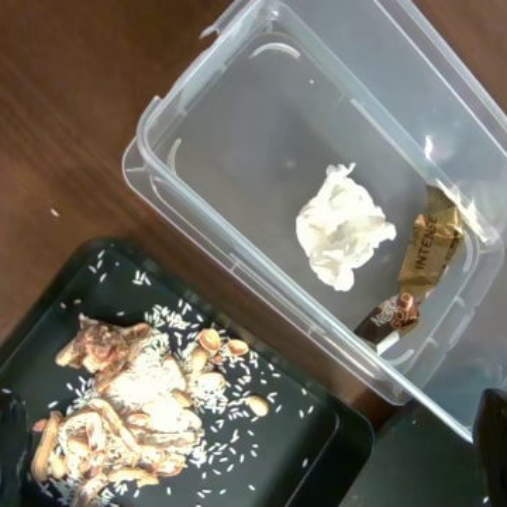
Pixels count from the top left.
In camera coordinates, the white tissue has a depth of 0.347 m.
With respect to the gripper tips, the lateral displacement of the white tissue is 0.067 m right.
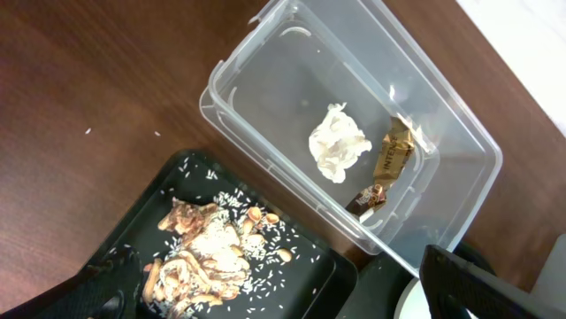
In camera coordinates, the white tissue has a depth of 0.347 m.
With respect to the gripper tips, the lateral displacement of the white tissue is 0.067 m right.
